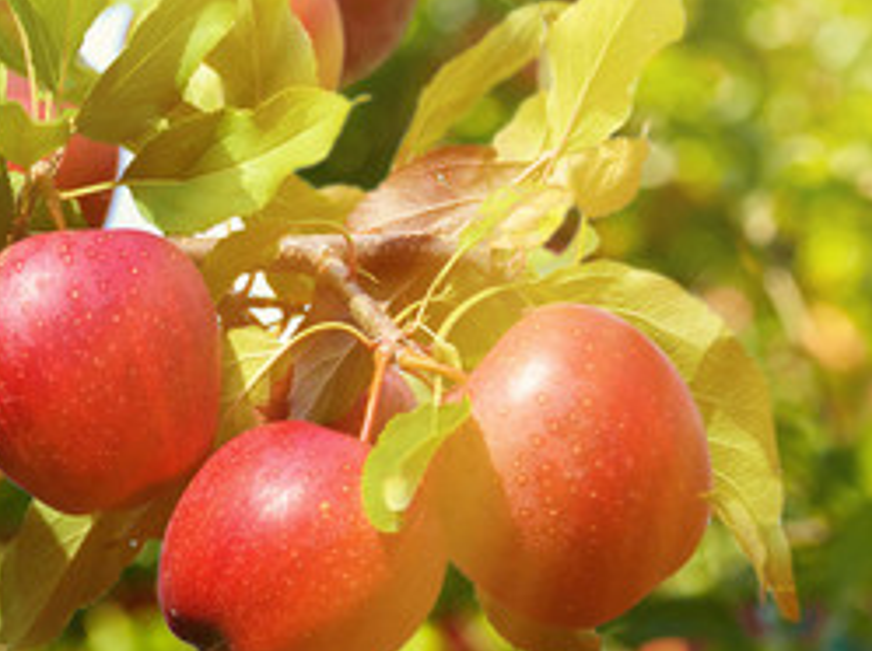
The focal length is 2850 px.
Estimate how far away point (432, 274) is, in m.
0.750
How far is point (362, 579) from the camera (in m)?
0.697
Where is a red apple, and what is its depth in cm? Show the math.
Position in the image: (576, 470)
Endpoints: (558, 624), (590, 306)
Size in the image = sqrt((590 - 558)^2 + (624 - 306)^2) = 320 px
Physical size: about 7.8 cm
Distance = focal length * physical size / size in the image = 2850 * 7.8 / 320 = 69.5 cm
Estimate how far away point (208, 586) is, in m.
0.707
